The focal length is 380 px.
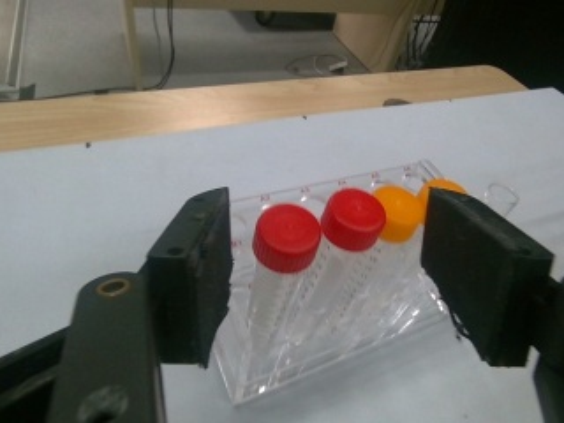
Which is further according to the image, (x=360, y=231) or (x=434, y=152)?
(x=434, y=152)

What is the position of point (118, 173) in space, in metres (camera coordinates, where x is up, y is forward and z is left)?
(0.030, 0.299, 0.126)

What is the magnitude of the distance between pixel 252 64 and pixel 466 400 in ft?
6.15

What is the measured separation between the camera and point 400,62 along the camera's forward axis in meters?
1.83

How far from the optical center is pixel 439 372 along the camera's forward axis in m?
0.23

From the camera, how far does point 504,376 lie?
0.23 metres

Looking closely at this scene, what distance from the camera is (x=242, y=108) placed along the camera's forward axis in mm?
419

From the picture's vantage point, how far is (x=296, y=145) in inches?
13.98

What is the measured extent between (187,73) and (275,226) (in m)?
1.78

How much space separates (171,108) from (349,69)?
5.847 ft

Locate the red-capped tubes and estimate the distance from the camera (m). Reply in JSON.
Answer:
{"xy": [284, 256], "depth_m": 0.115}

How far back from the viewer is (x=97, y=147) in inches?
12.38

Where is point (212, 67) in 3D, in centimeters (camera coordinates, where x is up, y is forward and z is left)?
(67.2, 179.2, 32.4)

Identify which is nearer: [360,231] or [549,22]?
[360,231]

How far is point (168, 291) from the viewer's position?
74 millimetres

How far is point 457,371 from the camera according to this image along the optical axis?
0.23m

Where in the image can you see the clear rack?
[330, 353]

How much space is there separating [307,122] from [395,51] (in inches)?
65.51

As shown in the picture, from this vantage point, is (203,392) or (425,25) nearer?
(203,392)
